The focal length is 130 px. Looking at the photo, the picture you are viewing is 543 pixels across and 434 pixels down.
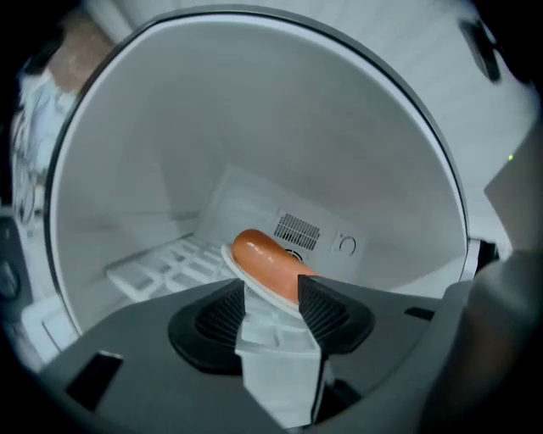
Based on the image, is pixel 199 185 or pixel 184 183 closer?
pixel 184 183

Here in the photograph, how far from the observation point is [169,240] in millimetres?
133

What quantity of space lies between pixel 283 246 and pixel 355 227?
0.161 meters

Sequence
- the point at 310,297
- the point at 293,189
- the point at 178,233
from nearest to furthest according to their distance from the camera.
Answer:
1. the point at 310,297
2. the point at 178,233
3. the point at 293,189

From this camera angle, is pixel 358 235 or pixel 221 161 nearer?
pixel 221 161

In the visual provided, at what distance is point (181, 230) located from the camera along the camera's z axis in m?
0.156

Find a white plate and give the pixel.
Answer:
[235, 264]

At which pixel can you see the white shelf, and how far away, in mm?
(161,267), 96 mm

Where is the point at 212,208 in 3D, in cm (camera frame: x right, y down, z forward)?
(-10.6, -1.4, 21.5)

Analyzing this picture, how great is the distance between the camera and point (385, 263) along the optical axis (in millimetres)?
196

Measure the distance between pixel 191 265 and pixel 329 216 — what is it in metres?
0.243

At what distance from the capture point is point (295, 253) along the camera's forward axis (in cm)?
23.2

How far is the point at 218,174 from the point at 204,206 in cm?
5.9

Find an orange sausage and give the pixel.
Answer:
(263, 258)

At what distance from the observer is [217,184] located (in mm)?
207

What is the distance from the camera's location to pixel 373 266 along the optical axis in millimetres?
218

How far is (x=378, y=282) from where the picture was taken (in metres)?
0.189

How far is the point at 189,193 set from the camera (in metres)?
0.140

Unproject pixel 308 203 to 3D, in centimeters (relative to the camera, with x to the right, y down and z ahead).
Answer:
(6.8, -2.2, 23.4)

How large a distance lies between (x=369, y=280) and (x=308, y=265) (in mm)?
136
